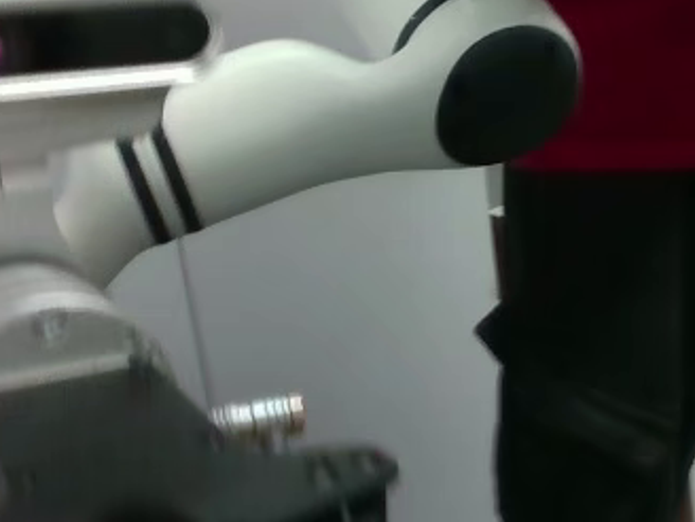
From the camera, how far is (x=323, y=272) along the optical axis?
4.730ft

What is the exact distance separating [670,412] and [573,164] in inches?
7.90

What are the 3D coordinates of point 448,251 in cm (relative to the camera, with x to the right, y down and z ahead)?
(11.8, -1.1, 150.4)

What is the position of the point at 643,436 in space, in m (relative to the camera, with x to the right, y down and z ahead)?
(0.216, 0.128, 0.939)

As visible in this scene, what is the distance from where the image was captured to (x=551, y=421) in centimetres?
95.9

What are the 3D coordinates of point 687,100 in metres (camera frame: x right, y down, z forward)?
(0.225, -0.106, 0.841)

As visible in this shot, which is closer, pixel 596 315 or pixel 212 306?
pixel 596 315

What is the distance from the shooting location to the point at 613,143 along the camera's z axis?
87.2 cm

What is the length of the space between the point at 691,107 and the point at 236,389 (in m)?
0.732

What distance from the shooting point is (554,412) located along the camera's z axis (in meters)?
0.957

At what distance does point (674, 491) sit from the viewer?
97.3 centimetres

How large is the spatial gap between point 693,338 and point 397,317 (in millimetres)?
581

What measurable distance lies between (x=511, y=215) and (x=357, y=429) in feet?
2.057

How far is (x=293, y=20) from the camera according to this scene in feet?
3.897

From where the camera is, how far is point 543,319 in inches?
37.16

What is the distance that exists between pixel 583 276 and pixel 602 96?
13.5cm

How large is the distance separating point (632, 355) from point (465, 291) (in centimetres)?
60.8

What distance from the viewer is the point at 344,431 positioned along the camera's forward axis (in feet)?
4.973

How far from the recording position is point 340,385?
1.495 m

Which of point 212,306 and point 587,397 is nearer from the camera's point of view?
point 587,397
